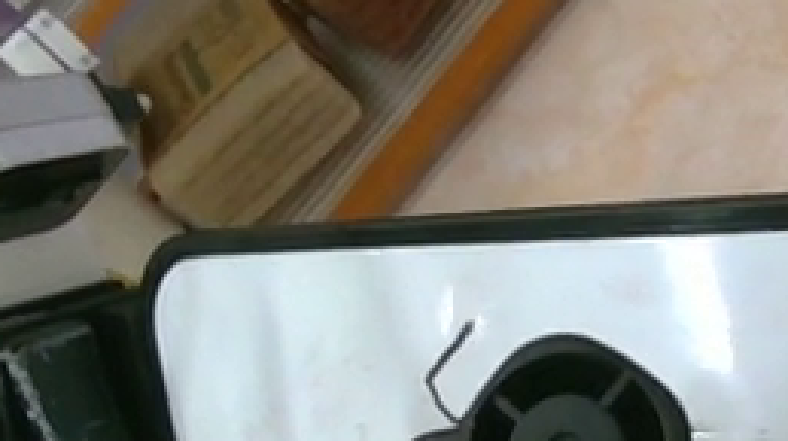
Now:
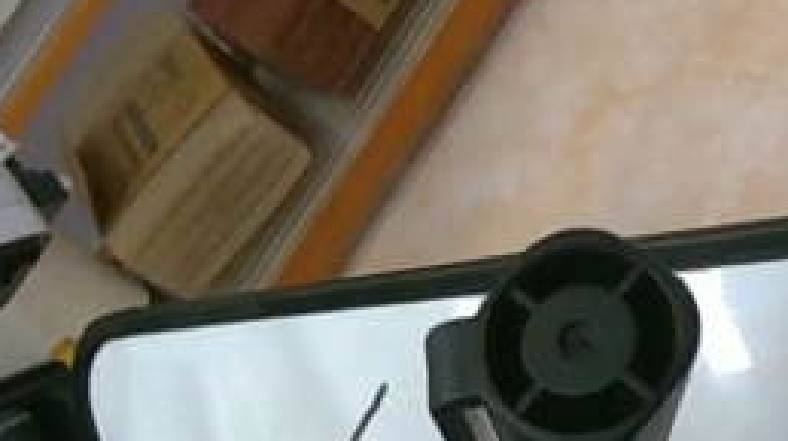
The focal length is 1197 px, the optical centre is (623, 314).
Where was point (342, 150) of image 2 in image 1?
[392, 110]
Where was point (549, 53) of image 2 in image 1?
[611, 32]
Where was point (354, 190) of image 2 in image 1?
[403, 149]
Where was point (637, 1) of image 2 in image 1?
out of view
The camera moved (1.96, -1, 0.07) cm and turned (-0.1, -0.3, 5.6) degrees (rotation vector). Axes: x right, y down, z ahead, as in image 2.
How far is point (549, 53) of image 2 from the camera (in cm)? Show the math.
Match in image 1: (611, 32)
Lens distortion: small
Corrected for the turn = (611, 32) rotated by (0.1, 0.3, -5.6) degrees = (590, 32)
Shift in x = 590 - 549 = 41 px
Pixels from centre = 590 - 623 = -33 px
Depth = (focal length * move right - pixels from centre * move ahead) / shift = (1197 * 1.96 - (-33) * 0.07) / 41 = (2346.12 - (-2.31)) / 41 = 2348.43 / 41 = 57.3 cm
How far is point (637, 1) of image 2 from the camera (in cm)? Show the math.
Match in image 1: out of view, so can't triangulate
Depth: about 54.9 cm
